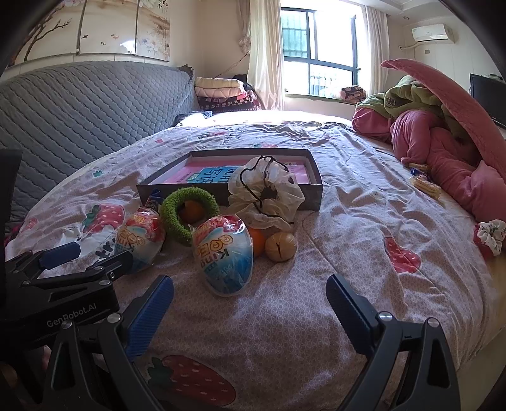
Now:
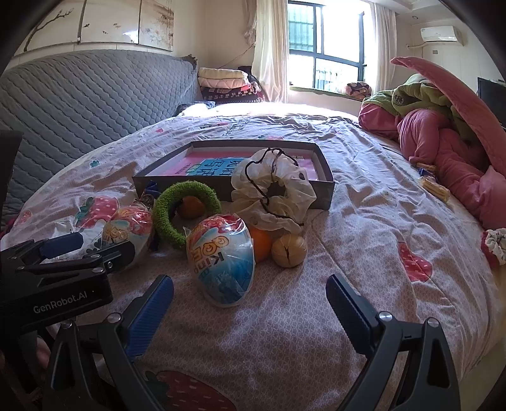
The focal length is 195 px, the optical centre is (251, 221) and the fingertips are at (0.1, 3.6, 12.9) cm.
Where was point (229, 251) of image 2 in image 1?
[233, 248]
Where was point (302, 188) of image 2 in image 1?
[292, 191]
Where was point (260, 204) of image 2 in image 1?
[253, 206]
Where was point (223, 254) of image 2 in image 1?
[228, 250]
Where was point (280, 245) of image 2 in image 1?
[272, 242]
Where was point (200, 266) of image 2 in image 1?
[207, 260]
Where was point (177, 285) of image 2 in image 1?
[181, 278]
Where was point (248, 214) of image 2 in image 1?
[243, 215]
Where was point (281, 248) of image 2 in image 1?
[273, 243]
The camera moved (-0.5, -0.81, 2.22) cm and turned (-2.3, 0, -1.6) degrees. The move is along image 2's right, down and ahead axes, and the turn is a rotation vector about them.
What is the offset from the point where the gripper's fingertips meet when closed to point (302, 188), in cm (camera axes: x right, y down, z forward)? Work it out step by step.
In image 1: (292, 191)
Lens distortion: small
With the camera's turn undone = (292, 191) rotated by (2.3, 0, 1.6) degrees = (293, 184)
Parallax in x = 293 − 302 = -9 px, too small to triangulate
Estimated depth ≈ 18.8 cm
Right of the camera ≈ 5.1 cm
Down from the camera ≈ -3.2 cm
From the fingertips = (right, down, depth) − fingertips = (5.1, -3.2, 18.8) − (0.1, 3.6, 12.9) = (5.0, -6.8, 5.9) cm
Would closing now pinch that exact spot? no
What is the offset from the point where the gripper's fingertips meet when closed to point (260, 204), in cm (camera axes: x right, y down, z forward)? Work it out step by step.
In image 1: (253, 206)
Lens distortion: small
With the camera's turn undone = (253, 206) rotated by (2.3, 0, 1.6) degrees = (254, 198)
Parallax in x = 254 − 260 = -6 px, too small to triangulate
Estimated depth ≈ 17.7 cm
Right of the camera = (x − centre x) × depth ÷ focal length = (260 − 251) × 17.7 ÷ 195 = 0.8 cm
Down from the camera = (y − centre y) × depth ÷ focal length = (204 − 221) × 17.7 ÷ 195 = -1.5 cm
From the fingertips = (right, down, depth) − fingertips = (0.8, -1.5, 17.7) − (0.1, 3.6, 12.9) = (0.7, -5.1, 4.8) cm
Would closing now pinch that exact spot? no
